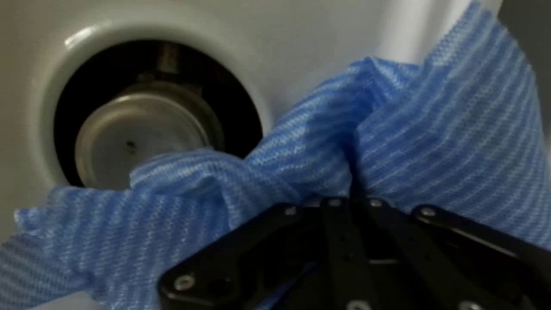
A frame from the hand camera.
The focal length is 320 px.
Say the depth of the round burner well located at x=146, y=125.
approx. 14.4 cm

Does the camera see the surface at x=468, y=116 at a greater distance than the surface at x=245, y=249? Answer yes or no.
yes

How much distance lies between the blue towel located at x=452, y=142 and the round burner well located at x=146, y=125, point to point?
approx. 13.1 cm

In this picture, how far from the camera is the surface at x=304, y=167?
approx. 12.9 cm

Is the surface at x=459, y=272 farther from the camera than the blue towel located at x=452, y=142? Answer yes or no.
no

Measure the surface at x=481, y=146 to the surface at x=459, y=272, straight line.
approx. 6.7 cm

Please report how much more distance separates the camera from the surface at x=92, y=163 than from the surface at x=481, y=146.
approx. 2.1 cm

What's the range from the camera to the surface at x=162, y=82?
approx. 15.6 cm

